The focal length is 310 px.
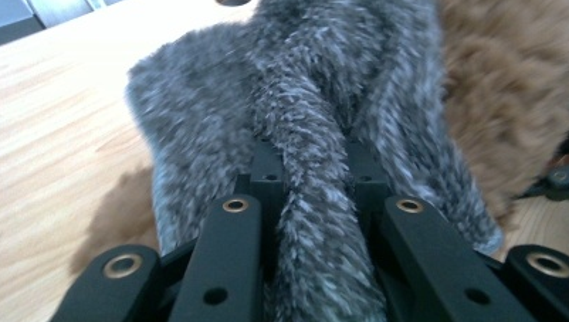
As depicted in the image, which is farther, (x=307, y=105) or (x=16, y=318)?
(x=16, y=318)

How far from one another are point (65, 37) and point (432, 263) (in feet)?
1.421

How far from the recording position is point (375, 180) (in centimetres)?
8.2

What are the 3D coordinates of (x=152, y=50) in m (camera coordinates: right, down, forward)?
(-0.143, -0.120, 0.334)

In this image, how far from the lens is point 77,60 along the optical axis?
1.072 feet

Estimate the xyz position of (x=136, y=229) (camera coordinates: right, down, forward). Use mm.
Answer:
(-106, 49, 220)

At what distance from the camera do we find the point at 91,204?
0.231 meters

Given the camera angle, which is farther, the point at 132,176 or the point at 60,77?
the point at 60,77

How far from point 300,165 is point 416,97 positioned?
0.159 ft

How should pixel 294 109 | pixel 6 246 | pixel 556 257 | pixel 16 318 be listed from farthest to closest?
pixel 6 246
pixel 16 318
pixel 294 109
pixel 556 257

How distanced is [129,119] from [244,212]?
9.77 inches

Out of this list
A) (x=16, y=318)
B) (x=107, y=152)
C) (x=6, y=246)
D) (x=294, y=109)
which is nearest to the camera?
(x=294, y=109)

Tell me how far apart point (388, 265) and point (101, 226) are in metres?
0.218

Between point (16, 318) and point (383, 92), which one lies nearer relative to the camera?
point (383, 92)

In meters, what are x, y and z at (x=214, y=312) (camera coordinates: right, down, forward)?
(-0.011, 0.024, 0.048)

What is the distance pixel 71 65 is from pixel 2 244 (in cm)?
19.2

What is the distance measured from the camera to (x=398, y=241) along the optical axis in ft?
0.217

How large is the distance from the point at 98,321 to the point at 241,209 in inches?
1.37

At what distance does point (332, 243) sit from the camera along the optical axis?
7.1 centimetres

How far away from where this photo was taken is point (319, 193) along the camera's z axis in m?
0.078

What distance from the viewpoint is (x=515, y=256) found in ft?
0.199

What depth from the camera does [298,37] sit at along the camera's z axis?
11.1 cm

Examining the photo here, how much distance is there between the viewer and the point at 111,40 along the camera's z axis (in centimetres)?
34.6
